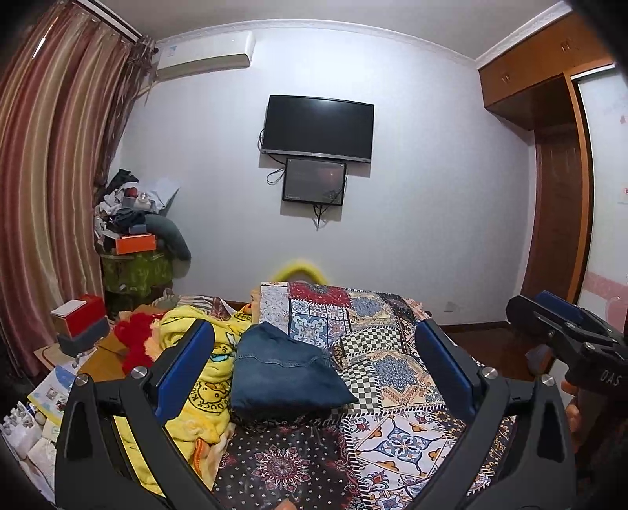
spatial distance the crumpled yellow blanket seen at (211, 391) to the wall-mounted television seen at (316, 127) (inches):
58.6
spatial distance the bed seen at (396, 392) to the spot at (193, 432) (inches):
17.3
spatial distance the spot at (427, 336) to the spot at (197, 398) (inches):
19.7
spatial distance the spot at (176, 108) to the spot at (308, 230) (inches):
56.3
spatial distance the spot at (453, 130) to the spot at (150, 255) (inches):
91.6
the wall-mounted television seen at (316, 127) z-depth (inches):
54.9
